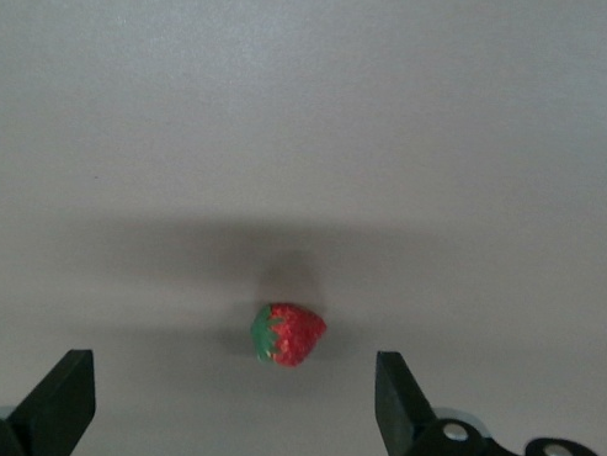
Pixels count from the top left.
Q1. What's the actual width across the strawberry @ <285, 329>?
A1. about 1.2 inches

Q2. The strawberry @ <285, 329> — depth?
A2. about 9.0 inches

